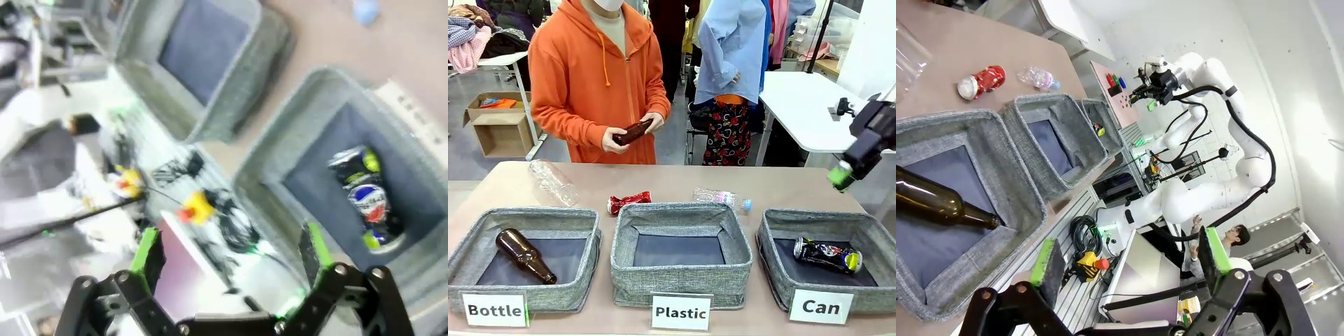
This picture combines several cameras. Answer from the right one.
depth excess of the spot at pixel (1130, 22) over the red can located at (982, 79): 264 cm
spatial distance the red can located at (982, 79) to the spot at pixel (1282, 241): 376 cm
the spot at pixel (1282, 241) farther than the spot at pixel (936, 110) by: 259 cm
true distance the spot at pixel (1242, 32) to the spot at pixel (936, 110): 362 cm
